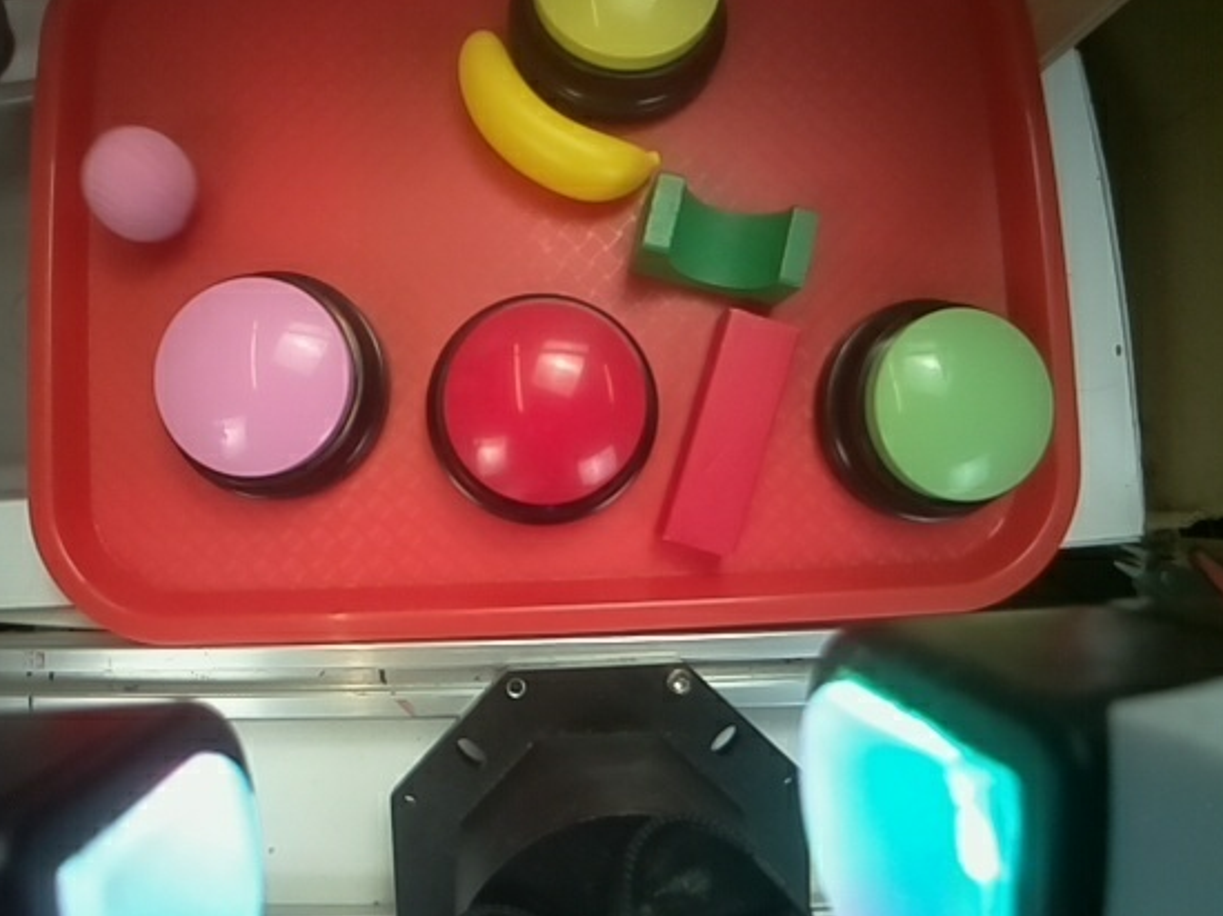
[request] What would you say the width of the ball is? A rough figure will do.
[reply] 4 centimeters
[request] Say the depth of the ball. A rough figure will do.
[reply] 26 centimeters
